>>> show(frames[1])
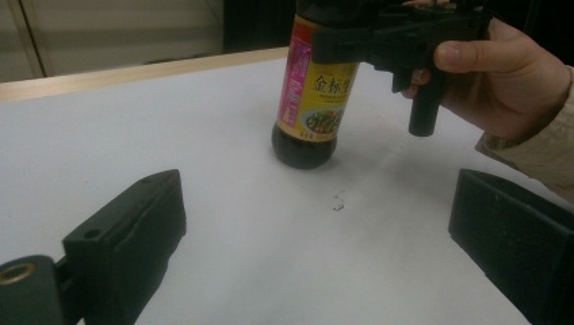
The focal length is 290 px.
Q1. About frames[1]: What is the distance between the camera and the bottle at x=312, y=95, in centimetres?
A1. 24.1

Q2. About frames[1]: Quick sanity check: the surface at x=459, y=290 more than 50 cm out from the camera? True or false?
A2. false

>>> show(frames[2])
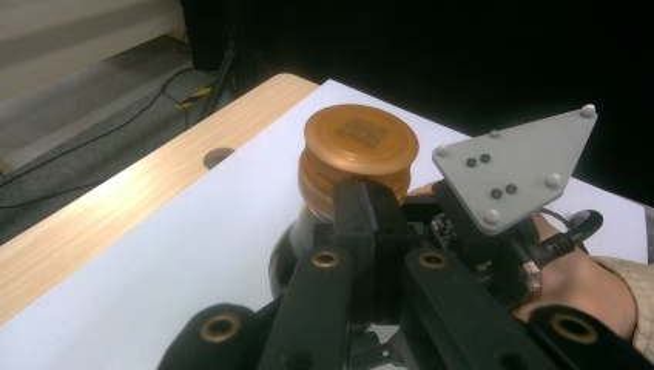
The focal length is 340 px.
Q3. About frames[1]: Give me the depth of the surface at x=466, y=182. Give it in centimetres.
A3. 8.8

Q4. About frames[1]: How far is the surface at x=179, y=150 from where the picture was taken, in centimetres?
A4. 28.1

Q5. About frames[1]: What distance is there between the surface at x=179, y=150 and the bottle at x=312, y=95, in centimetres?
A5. 13.7

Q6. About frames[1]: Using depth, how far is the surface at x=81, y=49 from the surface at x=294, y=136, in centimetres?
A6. 142.5

